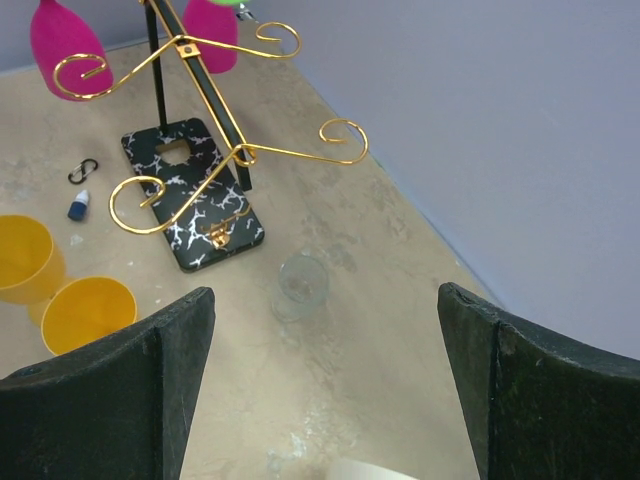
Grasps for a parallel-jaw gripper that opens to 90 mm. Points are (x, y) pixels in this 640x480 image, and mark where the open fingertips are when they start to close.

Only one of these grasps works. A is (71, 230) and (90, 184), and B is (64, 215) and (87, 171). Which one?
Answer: A

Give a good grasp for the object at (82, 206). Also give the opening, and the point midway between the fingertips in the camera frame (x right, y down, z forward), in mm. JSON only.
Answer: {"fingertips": [[69, 203], [96, 210]], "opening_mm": 40, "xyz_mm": [-367, -57, 586]}

